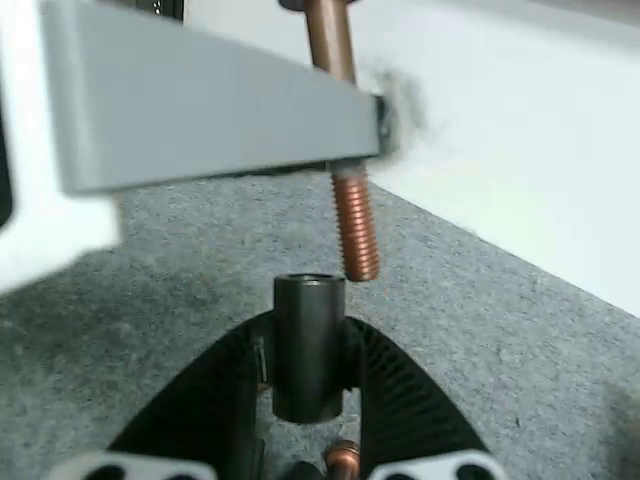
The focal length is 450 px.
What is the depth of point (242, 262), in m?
0.36
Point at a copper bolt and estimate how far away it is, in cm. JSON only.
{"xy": [354, 205], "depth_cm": 11.6}
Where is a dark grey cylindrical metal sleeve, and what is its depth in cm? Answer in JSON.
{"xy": [307, 300], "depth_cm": 11.3}
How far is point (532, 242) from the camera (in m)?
0.46
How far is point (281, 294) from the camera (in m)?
0.12
